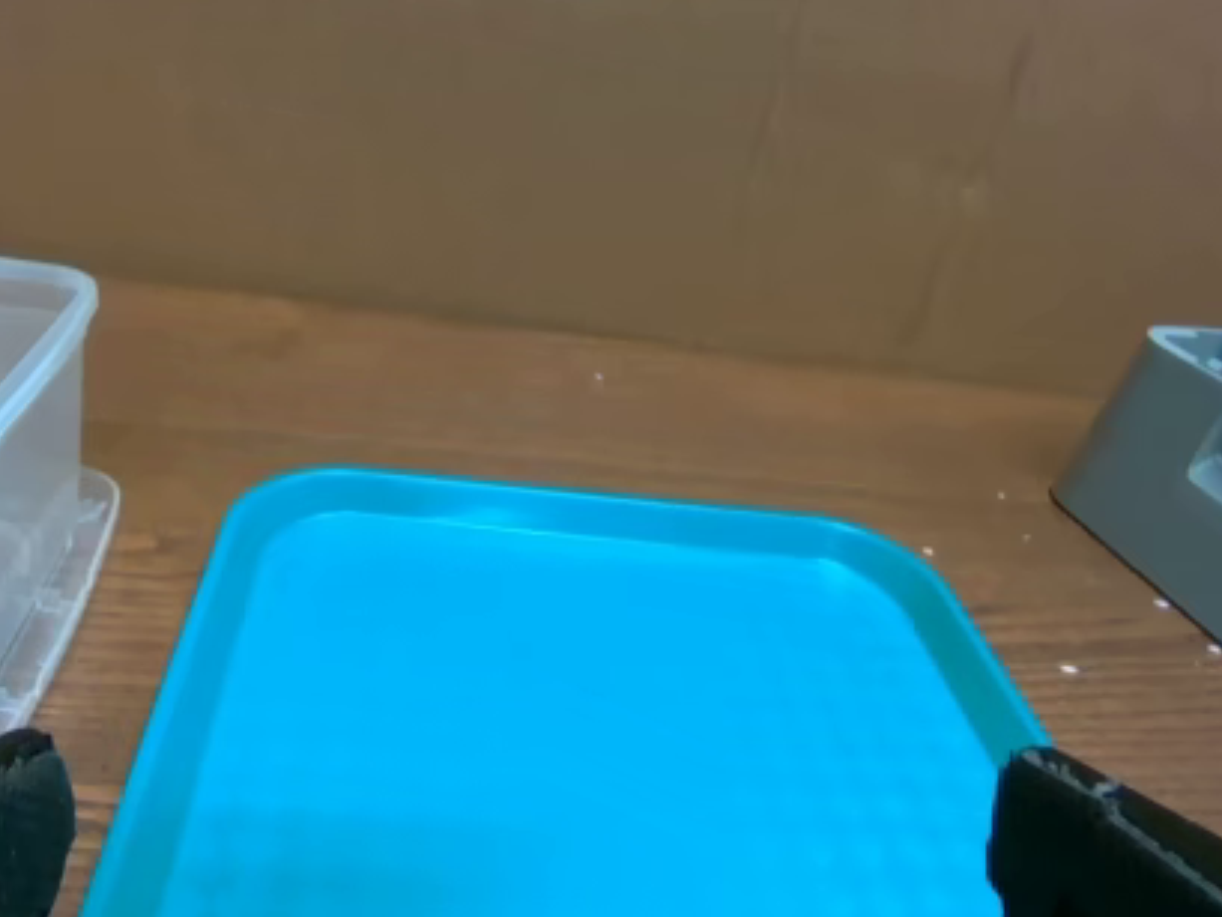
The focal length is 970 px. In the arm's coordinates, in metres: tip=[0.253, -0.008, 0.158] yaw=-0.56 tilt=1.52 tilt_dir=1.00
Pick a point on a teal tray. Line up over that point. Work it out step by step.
Teal tray: pixel (575, 736)
Where the gripper would land: below the image
Error right in the image ≈ 0.044 m
Error up in the image ≈ 0.169 m
Image right, in the arm's axes = (cos(yaw), sin(yaw)) = (cos(-0.56), sin(-0.56)) = (0.847, -0.531)
Image up, in the arm's axes = (-sin(yaw), cos(yaw)) = (0.531, 0.847)
Move = error right * image right + error up * image up = 0.044 * (0.847, -0.531) + 0.169 * (0.531, 0.847) = (0.127, 0.120) m
New position = tip + move = (0.253, -0.008) + (0.127, 0.120) = (0.380, 0.112) m
Distance to move = sqrt(0.127^2 + 0.120^2) = 0.175 m
Lined up to begin with (within 0.02 m)? 0.175 >= 0.02, so no
